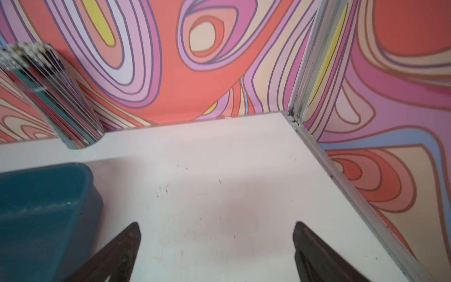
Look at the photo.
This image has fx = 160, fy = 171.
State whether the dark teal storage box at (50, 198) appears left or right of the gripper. Left, as far as I can tell.
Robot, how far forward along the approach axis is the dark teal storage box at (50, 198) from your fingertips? Around 12.4 centimetres forward.
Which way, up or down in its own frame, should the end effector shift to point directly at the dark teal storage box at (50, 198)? Move down.
